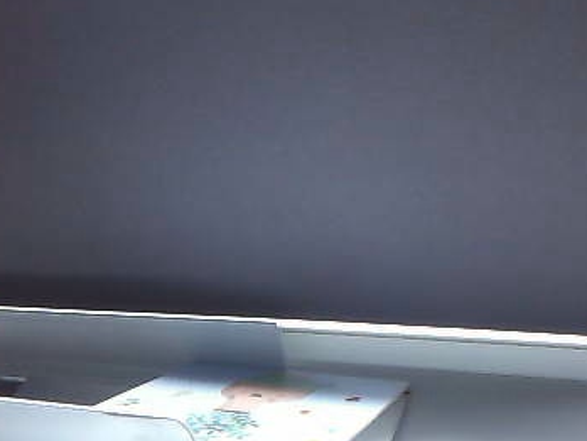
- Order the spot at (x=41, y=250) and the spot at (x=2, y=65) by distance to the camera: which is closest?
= spot at (x=2, y=65)
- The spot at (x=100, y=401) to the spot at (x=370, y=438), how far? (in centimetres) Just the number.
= 27.6
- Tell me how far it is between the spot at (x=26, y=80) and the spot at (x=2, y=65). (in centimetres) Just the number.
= 2.1
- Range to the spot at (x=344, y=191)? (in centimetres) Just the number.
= 56.3
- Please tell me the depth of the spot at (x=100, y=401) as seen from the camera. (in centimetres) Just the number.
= 69.5
